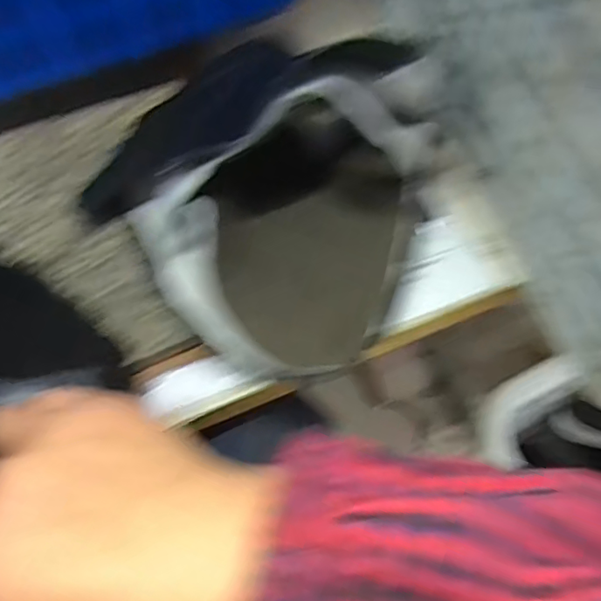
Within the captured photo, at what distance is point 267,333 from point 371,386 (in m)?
0.80

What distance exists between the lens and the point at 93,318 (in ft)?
1.41

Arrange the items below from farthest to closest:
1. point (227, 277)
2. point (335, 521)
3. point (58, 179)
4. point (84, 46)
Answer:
point (58, 179) → point (84, 46) → point (227, 277) → point (335, 521)

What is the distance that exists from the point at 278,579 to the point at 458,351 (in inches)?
44.97

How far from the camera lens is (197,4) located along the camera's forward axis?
18.54 inches

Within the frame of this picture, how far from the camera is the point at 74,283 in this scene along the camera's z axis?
455 mm

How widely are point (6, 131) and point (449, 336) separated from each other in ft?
3.15

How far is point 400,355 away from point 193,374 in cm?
79.7

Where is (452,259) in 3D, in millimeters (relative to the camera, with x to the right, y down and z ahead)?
(128, -34, 486)

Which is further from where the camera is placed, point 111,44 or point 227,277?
point 111,44

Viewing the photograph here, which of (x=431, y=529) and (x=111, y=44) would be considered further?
(x=111, y=44)

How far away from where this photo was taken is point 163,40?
482 mm

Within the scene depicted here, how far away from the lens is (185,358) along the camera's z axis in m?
0.43

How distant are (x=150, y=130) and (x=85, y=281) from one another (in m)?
0.14

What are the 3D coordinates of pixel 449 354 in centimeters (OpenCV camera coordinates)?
(32.5, 11.7, 125.6)

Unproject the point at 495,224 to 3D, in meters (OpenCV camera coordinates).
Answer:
(0.163, -0.063, 0.482)

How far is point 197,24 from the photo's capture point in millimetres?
486

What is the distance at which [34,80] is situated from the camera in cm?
46.5

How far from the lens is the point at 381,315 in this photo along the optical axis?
1.525 ft

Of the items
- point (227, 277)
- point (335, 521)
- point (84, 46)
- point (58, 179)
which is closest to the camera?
point (335, 521)

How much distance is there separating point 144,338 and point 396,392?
0.84m

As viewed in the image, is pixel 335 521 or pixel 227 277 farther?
pixel 227 277

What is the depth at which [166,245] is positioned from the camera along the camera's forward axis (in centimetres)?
43.0
